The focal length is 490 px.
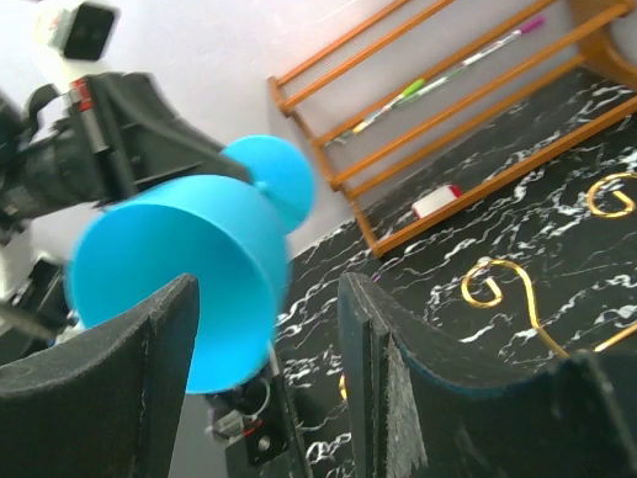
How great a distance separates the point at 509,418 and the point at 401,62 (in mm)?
829

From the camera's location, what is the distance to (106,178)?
0.316m

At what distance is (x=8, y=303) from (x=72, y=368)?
602mm

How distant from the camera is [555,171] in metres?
0.751

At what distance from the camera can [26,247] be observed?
1.665 ft

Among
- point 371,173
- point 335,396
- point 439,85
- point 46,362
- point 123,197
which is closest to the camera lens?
point 46,362

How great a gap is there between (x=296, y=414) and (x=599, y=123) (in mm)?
637

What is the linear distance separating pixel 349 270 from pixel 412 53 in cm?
38.1

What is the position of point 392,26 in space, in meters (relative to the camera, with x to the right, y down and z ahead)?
(0.116, -0.335, 0.758)

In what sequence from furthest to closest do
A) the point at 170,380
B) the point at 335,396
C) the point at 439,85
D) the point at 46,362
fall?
the point at 439,85 > the point at 335,396 > the point at 170,380 > the point at 46,362

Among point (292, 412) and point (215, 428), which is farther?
point (215, 428)

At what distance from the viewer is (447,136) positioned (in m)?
0.888

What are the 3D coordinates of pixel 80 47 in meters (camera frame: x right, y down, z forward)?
(-0.167, -0.135, 0.327)

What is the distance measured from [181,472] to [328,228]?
1.636ft

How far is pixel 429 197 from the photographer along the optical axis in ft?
2.731

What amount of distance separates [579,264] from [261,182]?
49.9cm

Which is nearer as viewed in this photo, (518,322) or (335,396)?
(518,322)

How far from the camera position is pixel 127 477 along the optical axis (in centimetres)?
8.3

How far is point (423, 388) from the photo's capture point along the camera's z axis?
0.239 ft

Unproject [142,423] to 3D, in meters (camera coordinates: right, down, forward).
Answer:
(-0.034, 0.035, 0.091)

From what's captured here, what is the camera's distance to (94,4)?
31.9cm

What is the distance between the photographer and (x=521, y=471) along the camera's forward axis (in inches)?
2.03
